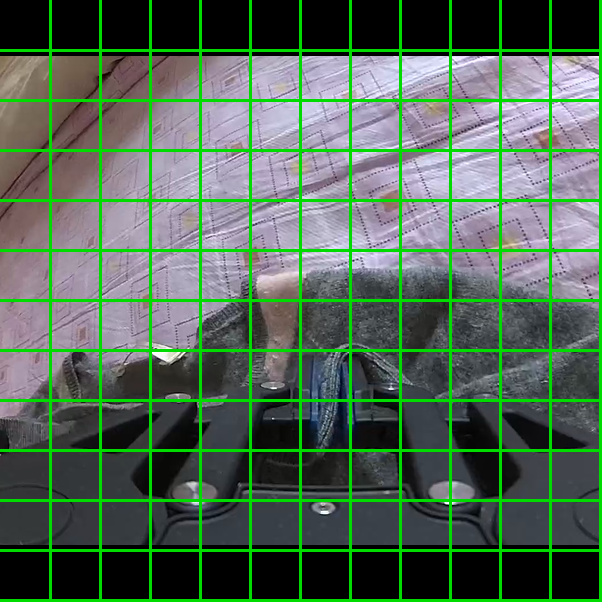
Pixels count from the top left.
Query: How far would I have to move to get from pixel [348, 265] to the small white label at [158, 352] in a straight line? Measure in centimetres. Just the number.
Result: 11.3
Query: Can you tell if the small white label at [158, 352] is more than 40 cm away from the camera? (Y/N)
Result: N
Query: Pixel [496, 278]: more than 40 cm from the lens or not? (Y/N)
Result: N
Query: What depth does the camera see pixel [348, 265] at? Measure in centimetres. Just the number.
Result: 20.2
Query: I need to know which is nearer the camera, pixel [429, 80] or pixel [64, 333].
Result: pixel [429, 80]
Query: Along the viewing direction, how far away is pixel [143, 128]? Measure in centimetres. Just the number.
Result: 36.2
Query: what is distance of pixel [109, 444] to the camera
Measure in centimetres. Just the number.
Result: 7.8
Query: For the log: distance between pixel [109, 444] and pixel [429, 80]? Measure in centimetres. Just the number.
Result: 22.6
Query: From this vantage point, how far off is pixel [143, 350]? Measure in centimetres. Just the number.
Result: 24.4
